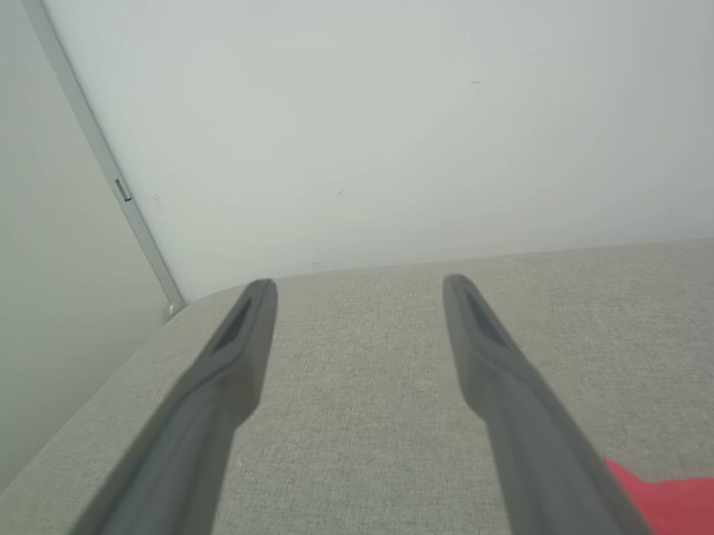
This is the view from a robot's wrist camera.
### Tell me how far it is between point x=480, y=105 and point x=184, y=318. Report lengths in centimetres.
Around 43.9 cm

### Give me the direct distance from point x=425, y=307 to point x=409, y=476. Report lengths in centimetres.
Around 16.3 cm

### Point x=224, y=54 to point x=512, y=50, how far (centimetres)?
Around 36.9 cm

